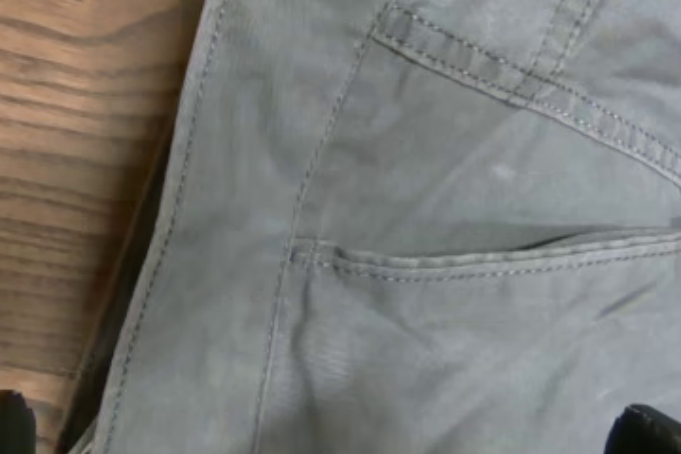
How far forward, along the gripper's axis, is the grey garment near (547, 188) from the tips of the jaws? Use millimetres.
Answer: 135 millimetres
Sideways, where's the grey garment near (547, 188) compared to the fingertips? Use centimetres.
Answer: right 8.2 centimetres
